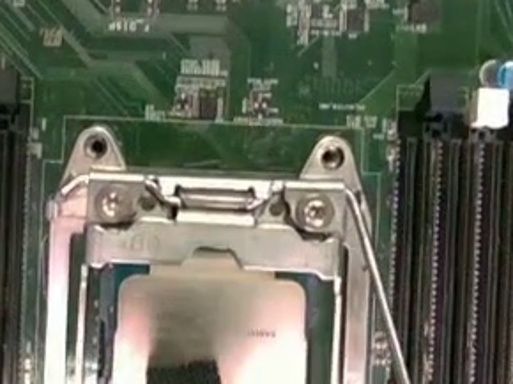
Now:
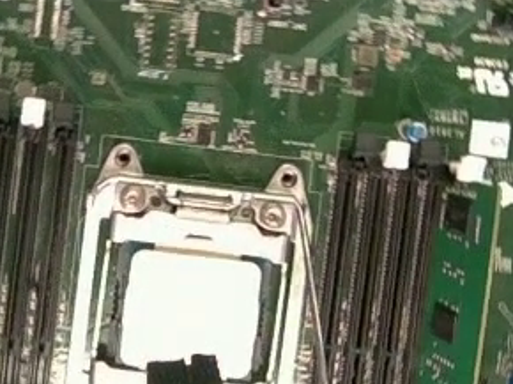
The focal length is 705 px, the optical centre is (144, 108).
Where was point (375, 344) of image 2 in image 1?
[474, 381]
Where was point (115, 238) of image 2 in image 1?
[94, 260]
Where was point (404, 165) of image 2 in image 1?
[501, 122]
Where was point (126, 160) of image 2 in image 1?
[100, 149]
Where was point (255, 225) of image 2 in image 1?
[291, 227]
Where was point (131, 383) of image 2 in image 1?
out of view
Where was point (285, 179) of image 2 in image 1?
[327, 158]
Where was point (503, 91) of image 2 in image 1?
out of view
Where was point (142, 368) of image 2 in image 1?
out of view
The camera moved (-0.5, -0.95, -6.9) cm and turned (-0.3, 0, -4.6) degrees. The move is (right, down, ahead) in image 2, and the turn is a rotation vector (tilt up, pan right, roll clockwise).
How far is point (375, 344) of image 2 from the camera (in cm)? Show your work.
Match in image 1: (474, 381)
Lens distortion: small
With the camera's turn undone = (474, 381) rotated by (0.3, 0, 4.6) degrees = (451, 402)
Shift in x = 451 - 375 = 76 px
Pixels from centre = 451 - 144 = 307 px
Depth = (focal length · move right - pixels from centre · move ahead) / shift = (705 · (-0.5) - 307 · (-6.9)) / 76 = (-352.5 - (-2118.3)) / 76 = 1765.8 / 76 = 23.2 cm
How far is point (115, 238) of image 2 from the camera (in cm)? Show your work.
Match in image 1: (94, 260)
Lens distortion: small
With the camera's turn undone = (94, 260) rotated by (0.3, 0, 4.6) degrees = (82, 252)
Shift in x = 82 - 115 = -33 px
Pixels from centre = 82 - 144 = -62 px
Depth = (focal length · move right - pixels from centre · move ahead) / shift = (705 · (-0.5) - (-62) · (-6.9)) / (-33) = (-352.5 - 427.8) / (-33) = -780.3 / (-33) = 23.6 cm
